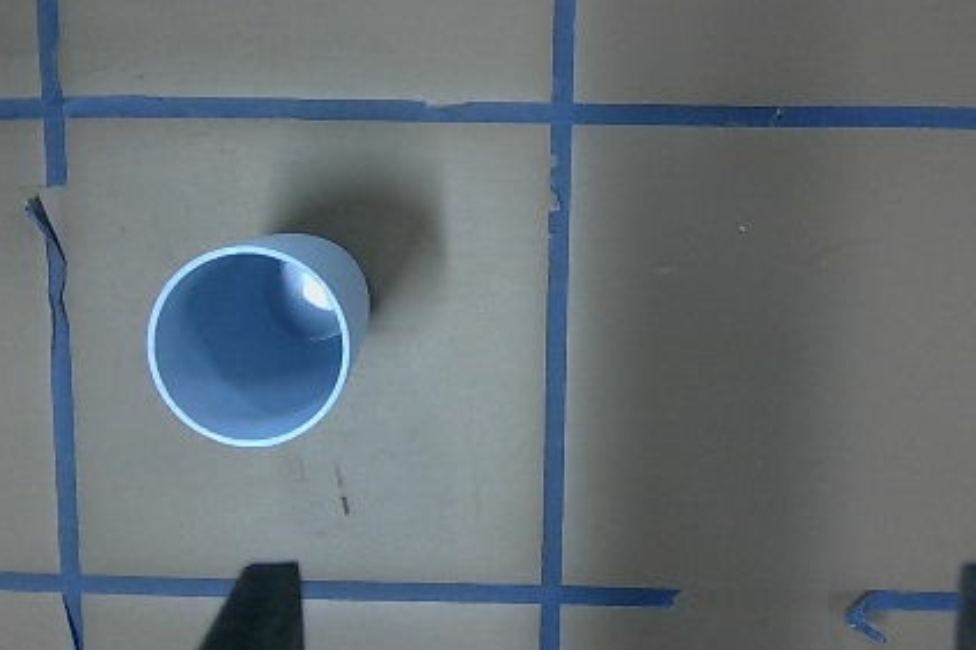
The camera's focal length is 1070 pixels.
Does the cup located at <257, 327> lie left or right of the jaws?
left
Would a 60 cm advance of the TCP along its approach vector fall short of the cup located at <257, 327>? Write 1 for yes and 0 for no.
0
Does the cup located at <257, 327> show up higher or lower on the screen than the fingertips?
higher
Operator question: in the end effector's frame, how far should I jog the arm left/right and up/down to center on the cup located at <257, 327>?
left: 14.7 cm / down: 3.9 cm
